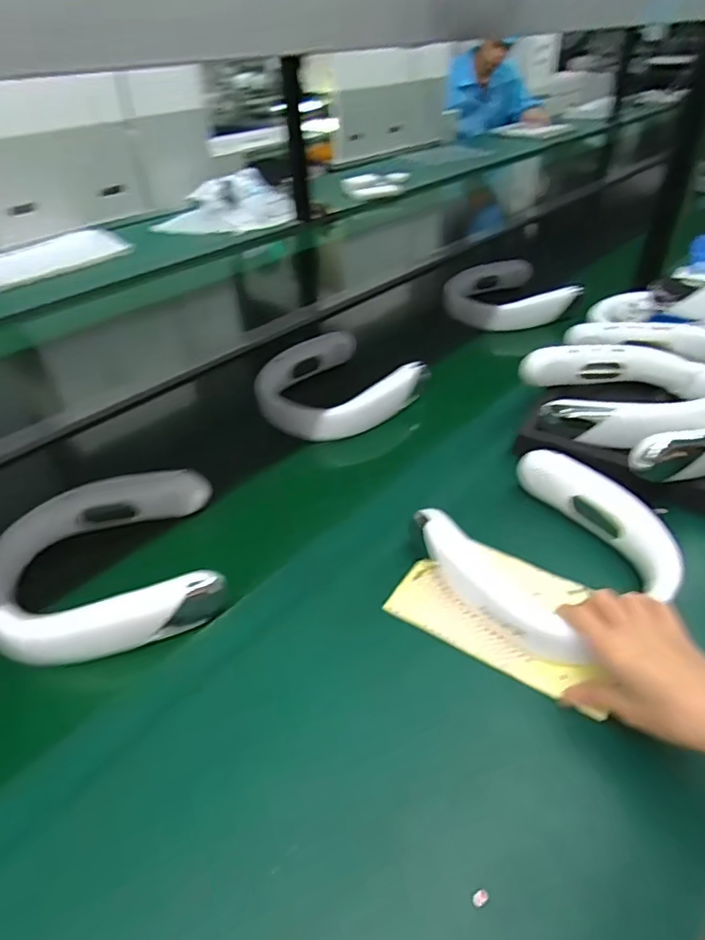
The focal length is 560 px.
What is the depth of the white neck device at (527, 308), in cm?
98.8
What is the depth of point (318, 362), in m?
0.757
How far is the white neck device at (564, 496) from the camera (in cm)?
50.5
